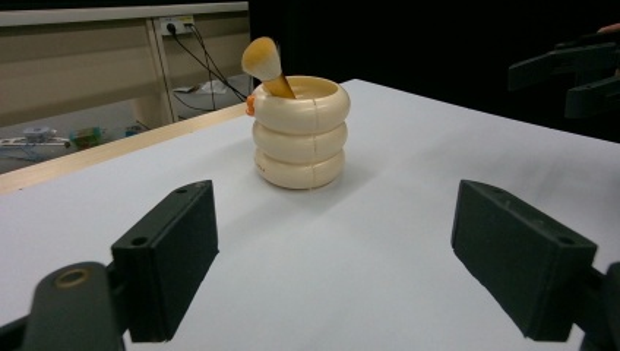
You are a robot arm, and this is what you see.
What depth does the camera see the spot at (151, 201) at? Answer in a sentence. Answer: Its depth is about 31.9 cm.
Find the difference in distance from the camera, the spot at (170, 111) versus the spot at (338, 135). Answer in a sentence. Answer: My estimate is 142.1 cm.
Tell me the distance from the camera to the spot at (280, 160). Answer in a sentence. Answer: That's 32.1 cm.
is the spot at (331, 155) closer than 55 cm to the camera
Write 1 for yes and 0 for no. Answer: 1
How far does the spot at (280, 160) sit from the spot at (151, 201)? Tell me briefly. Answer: Just about 13.6 cm.
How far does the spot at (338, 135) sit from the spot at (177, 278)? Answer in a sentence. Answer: The distance is about 26.6 cm.
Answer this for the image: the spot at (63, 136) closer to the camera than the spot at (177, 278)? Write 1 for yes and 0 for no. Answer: 0
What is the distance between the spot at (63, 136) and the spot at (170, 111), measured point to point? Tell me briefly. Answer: About 75.0 cm.
